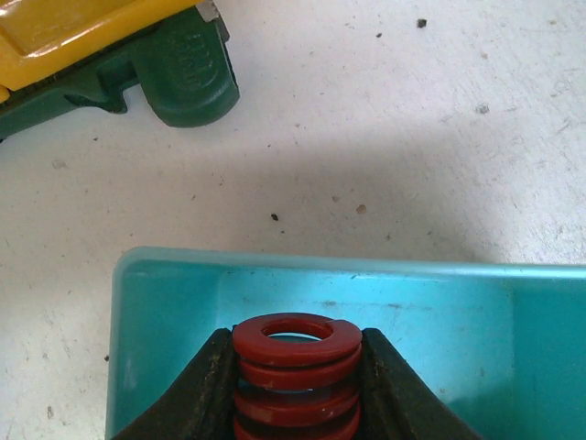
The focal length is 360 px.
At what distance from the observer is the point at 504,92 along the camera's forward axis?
158mm

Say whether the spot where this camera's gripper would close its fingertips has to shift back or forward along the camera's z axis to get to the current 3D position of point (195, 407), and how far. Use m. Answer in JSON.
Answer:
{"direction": "back", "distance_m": 0.040}

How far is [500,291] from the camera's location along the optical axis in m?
0.15

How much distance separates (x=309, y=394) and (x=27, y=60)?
15.7 centimetres

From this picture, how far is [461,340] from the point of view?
0.488 feet

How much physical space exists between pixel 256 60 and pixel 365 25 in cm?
5.3

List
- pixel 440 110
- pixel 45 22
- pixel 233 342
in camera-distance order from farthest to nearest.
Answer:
pixel 440 110, pixel 45 22, pixel 233 342

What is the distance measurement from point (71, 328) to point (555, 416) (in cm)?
20.1

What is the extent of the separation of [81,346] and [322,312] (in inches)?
4.39

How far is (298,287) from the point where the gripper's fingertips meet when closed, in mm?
59

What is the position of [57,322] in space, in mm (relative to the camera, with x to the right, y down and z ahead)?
(-111, 45, 163)

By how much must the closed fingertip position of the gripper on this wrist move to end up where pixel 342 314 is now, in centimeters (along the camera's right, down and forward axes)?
(1.8, 0.5, 5.7)

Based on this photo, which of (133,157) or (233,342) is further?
(133,157)

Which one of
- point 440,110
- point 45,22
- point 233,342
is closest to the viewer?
point 233,342

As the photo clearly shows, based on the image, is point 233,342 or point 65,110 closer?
point 233,342

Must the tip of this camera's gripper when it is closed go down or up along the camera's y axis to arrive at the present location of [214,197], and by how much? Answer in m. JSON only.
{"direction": "up", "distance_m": 0.046}

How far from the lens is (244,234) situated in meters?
0.16

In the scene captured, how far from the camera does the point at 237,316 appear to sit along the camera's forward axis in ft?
0.51

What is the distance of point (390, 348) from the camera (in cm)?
7.6

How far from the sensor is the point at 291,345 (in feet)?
0.26

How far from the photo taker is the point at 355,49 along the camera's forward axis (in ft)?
0.54

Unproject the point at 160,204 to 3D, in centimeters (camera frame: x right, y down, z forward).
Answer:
(-6.3, -0.9, 16.3)

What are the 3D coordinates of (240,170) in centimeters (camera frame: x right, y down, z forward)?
(-2.7, -2.4, 16.2)

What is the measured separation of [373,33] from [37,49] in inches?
5.46

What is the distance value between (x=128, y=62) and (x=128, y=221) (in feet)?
0.23

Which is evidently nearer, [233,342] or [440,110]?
[233,342]

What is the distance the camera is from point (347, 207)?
0.520 ft
